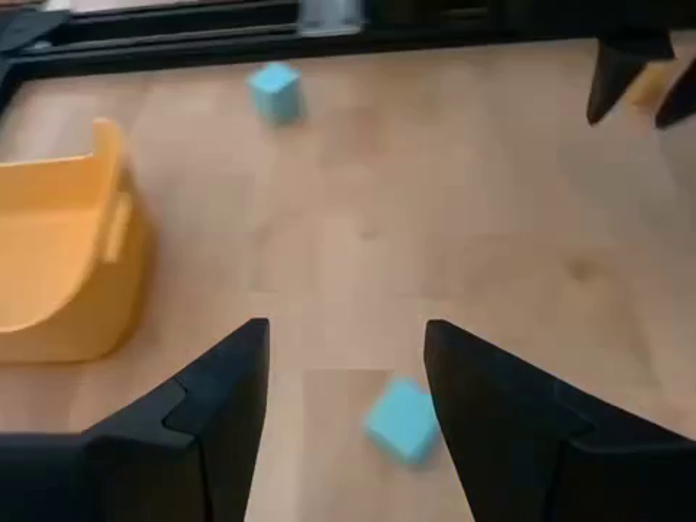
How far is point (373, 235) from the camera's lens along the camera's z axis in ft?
1.033

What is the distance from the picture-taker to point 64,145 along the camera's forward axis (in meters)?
0.381

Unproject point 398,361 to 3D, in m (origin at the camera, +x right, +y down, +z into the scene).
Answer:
(0.028, 0.057, 0.270)

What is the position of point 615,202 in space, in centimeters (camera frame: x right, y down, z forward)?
(17.2, -3.8, 31.8)

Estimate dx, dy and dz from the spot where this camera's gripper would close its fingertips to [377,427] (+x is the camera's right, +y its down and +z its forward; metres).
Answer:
(0.014, 0.059, 0.114)

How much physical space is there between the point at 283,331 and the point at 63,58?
35.1cm

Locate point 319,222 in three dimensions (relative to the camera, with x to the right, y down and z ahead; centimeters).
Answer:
(-2.0, -2.6, 32.3)

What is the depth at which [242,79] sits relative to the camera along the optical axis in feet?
1.339

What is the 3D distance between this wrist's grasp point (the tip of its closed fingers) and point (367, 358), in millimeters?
166

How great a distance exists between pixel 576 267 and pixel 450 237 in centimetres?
7.6

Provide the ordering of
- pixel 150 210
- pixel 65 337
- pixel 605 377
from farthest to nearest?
pixel 150 210 → pixel 605 377 → pixel 65 337

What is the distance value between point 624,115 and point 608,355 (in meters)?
0.190

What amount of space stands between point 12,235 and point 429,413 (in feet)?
1.050

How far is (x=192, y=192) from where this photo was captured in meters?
0.345

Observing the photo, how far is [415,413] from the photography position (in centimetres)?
22.7

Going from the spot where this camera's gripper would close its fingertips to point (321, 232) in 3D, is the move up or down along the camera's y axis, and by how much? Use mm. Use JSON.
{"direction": "up", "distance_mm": 39}

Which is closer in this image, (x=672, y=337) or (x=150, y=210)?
(x=672, y=337)

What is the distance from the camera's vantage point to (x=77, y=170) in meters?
0.303

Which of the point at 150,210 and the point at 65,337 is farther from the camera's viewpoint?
the point at 150,210

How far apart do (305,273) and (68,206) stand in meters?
0.185

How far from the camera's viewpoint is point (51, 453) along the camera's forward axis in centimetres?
3.3

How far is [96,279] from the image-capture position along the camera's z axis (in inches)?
9.13

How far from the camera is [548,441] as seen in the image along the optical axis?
63 mm

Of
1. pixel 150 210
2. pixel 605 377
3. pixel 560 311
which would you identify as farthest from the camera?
pixel 150 210

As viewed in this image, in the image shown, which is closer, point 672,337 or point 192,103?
point 672,337

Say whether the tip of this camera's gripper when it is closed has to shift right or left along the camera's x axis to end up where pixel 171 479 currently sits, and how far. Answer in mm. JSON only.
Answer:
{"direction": "left", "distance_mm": 19}

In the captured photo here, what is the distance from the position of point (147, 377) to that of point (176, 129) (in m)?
0.211
